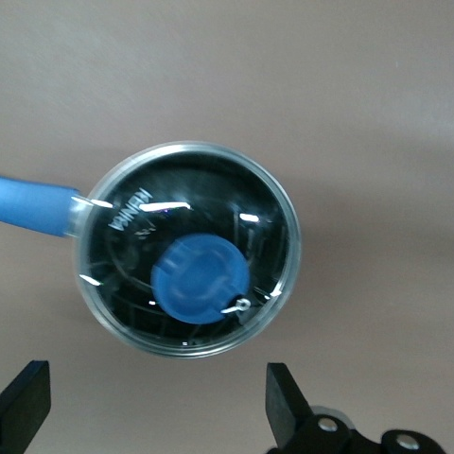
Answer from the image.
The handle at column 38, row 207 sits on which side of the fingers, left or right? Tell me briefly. Left, as far as I can tell.
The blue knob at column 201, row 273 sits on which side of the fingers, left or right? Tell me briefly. Right, as far as I can tell.
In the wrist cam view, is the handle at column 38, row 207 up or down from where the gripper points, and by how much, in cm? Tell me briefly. 7.0cm up in the wrist view.
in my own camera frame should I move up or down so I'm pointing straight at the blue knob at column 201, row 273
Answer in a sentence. Camera frame says up.
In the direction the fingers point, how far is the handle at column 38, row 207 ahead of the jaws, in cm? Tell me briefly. About 10.6cm.
